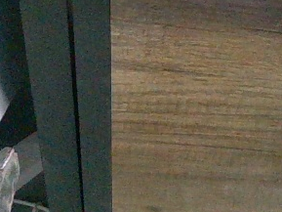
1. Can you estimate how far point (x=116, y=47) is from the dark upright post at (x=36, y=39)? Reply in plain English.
They're about 6.2 centimeters apart.
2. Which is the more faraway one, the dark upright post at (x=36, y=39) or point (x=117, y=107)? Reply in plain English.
The farther one is point (x=117, y=107).
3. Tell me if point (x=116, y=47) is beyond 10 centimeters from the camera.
yep
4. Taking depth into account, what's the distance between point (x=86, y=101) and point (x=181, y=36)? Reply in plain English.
Looks like 9.8 centimeters.
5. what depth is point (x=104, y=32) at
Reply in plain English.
Estimated at 29.4 centimeters.
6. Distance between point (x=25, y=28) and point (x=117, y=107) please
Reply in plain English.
approx 10.4 centimeters
